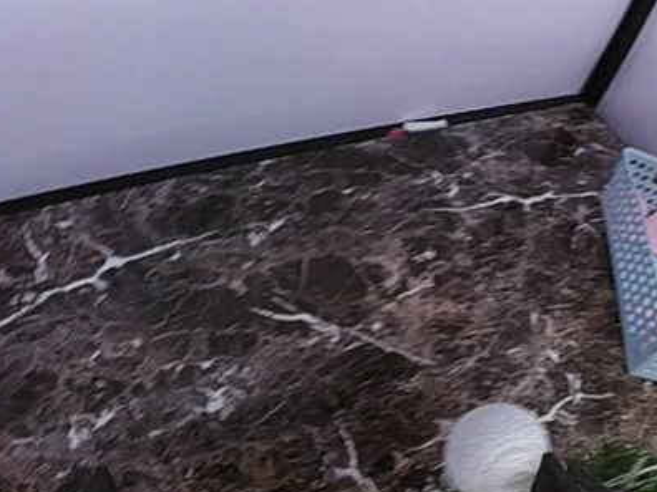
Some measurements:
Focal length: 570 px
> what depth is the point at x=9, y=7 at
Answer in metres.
0.376 m from the camera.
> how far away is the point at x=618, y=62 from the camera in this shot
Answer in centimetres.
Depth: 82.7 cm.
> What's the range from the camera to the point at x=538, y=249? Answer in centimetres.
I'd estimate 61.7 cm.
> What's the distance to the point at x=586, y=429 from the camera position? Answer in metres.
0.483 m.
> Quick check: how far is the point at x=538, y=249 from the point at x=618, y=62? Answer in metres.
Roughly 0.443 m.
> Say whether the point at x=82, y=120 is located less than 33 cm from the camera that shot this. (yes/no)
no
